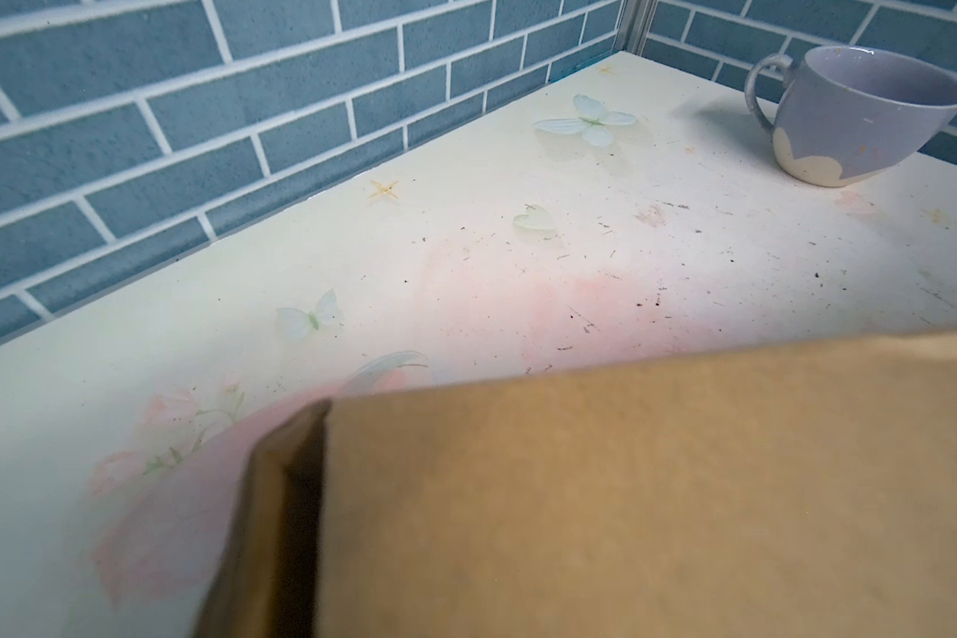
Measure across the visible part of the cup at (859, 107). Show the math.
Physical size ≈ 12.1 cm
Edges: (849, 46), (871, 174)
Apparent size = √((871 − 849)² + (174 − 46)²) = 130 px
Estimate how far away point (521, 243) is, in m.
0.32
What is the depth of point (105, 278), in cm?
30.3
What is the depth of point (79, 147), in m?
0.25
